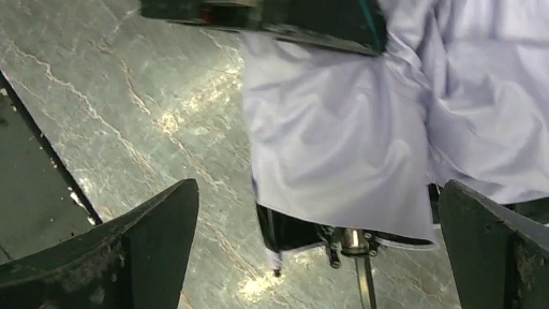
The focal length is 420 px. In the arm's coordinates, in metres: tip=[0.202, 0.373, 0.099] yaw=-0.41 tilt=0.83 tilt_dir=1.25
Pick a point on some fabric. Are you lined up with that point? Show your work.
Fabric: at (517, 86)
Going straight down, the gripper lands at: (322, 182)
Error right in the image ≈ 0.077 m
Error up in the image ≈ 0.037 m
Image right, in the arm's axes = (cos(yaw), sin(yaw)) = (cos(-0.41), sin(-0.41)) = (0.917, -0.399)
Image up, in the arm's axes = (-sin(yaw), cos(yaw)) = (0.399, 0.917)
Move = error right × image right + error up × image up = 0.077 × (0.917, -0.399) + 0.037 × (0.399, 0.917) = (0.085, 0.003) m
Goal = tip + move = (0.202, 0.373) + (0.085, 0.003) = (0.287, 0.376) m
Distance to move = √(0.085² + 0.003²) = 0.085 m
Lined up (within 0.02 m)? 0.085 ≥ 0.02, so no
